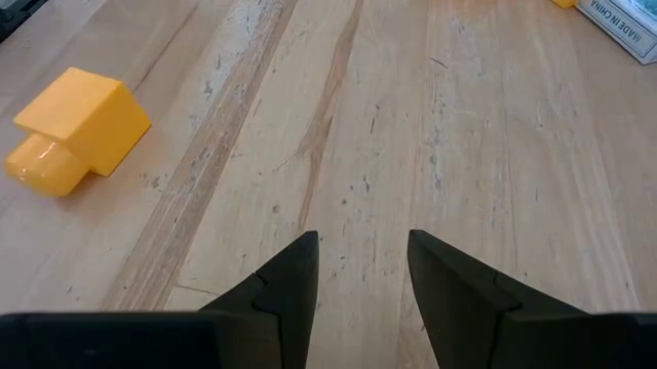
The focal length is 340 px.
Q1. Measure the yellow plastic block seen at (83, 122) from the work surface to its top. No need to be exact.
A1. About 3 centimeters.

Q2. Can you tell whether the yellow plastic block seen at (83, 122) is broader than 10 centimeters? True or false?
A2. False.

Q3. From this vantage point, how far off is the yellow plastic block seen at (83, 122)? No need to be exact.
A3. About 15 centimeters.

